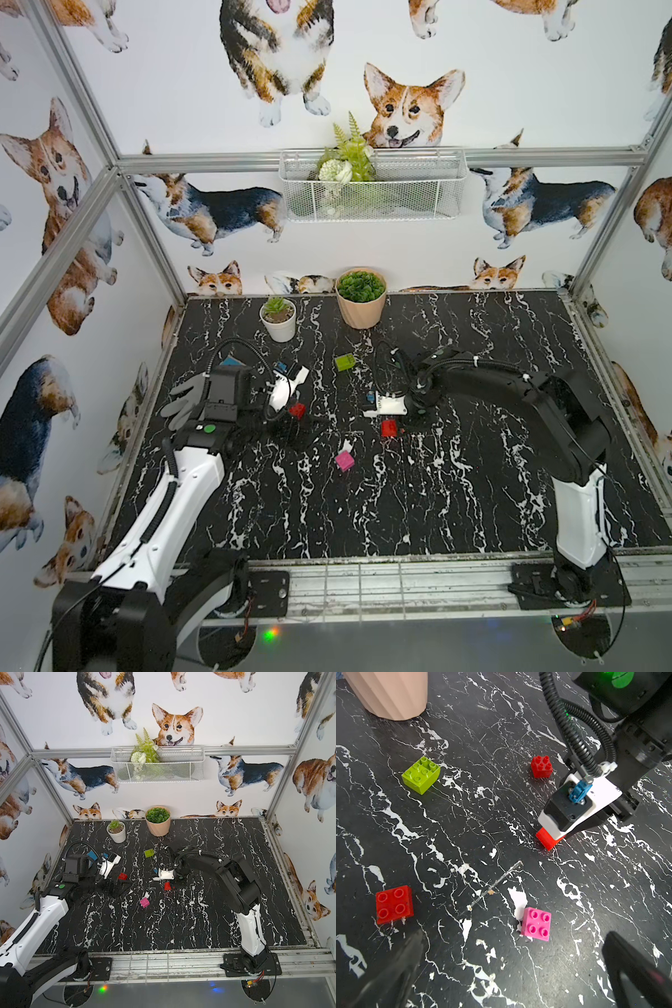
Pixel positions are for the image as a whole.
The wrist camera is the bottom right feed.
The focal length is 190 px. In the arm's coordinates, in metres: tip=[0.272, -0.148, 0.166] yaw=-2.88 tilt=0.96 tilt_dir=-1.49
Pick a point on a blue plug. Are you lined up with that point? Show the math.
Blue plug: at (580, 790)
Where the gripper would land if lowered straight down: (482, 940)
Error right in the image ≈ 0.080 m
Error up in the image ≈ 0.131 m
Image right, in the arm's axes = (cos(yaw), sin(yaw)) = (cos(-2.88), sin(-2.88)) = (-0.966, -0.259)
Image up, in the arm's axes = (-sin(yaw), cos(yaw)) = (0.259, -0.966)
Move = error right × image right + error up × image up = 0.080 × (-0.966, -0.259) + 0.131 × (0.259, -0.966) = (-0.043, -0.147) m
New position = tip + move = (0.272, -0.148) + (-0.043, -0.147) = (0.229, -0.295) m
Length of the move = √((-0.043)² + (-0.147)²) = 0.153 m
Lined up (within 0.02 m)? 0.153 ≥ 0.02, so no
